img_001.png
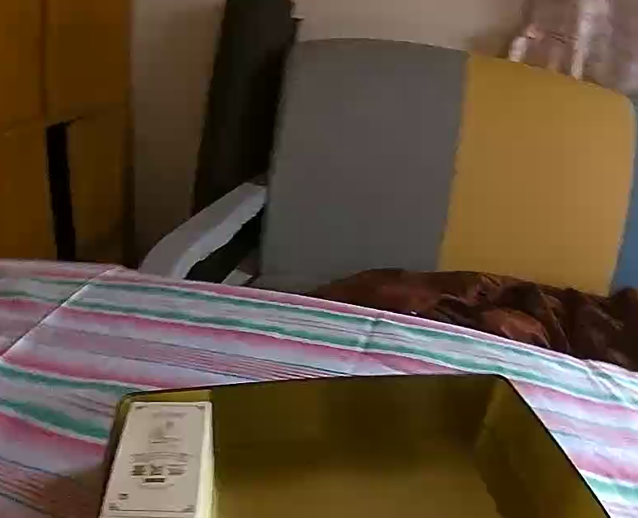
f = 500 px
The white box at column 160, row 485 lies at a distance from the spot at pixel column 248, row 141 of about 983 millimeters.
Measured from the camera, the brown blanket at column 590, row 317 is 800 millimeters away.
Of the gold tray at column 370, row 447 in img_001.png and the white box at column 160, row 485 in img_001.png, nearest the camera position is the white box.
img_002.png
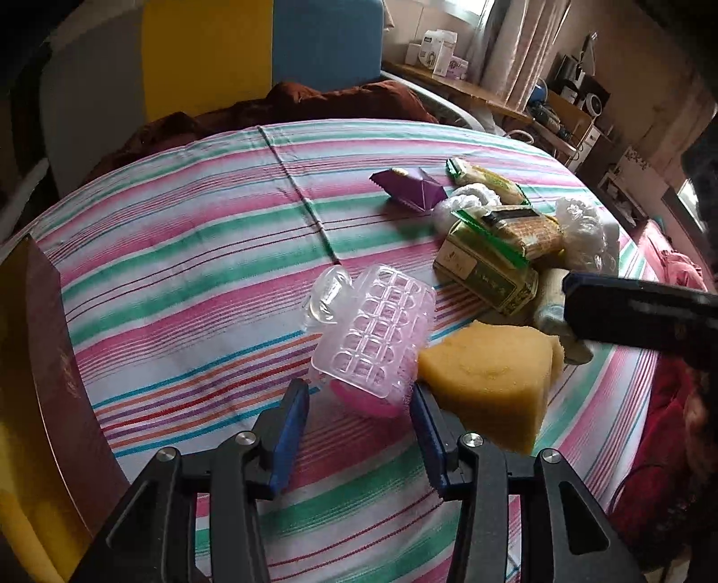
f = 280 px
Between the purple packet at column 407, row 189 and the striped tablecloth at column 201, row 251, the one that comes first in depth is the striped tablecloth.
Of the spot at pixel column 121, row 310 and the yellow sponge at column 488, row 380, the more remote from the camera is the spot at pixel column 121, row 310.
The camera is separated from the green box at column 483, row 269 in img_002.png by 167 millimeters.
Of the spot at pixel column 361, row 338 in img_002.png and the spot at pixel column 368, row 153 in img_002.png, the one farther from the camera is the spot at pixel column 368, row 153 in img_002.png.
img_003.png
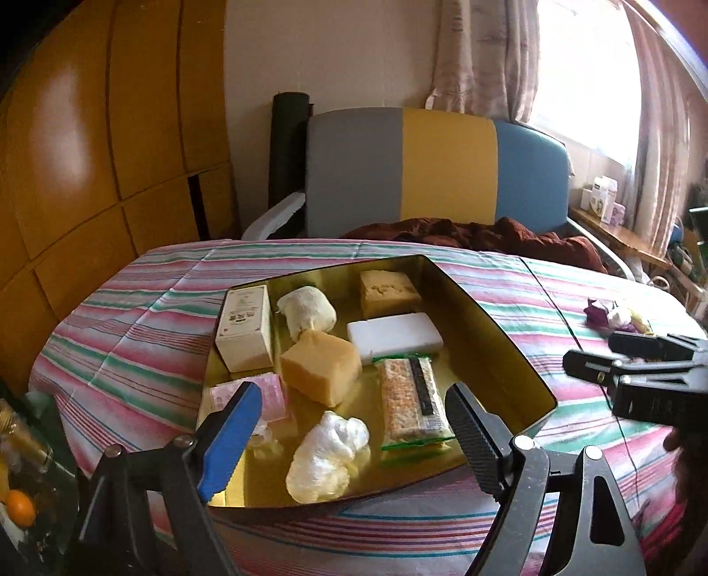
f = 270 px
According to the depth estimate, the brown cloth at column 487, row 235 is 793 millimeters from the camera.
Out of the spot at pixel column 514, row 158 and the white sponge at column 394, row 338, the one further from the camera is the spot at pixel column 514, row 158.
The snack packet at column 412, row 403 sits 207 millimeters from the camera.
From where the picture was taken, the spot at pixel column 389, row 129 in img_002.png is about 324 millimeters away.
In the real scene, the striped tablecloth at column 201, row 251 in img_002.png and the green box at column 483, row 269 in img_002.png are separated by 189 millimeters, point to point.
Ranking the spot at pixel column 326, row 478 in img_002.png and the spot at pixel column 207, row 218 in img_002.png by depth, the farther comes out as the spot at pixel column 207, row 218 in img_002.png.
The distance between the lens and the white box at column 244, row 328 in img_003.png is 259 millimeters.
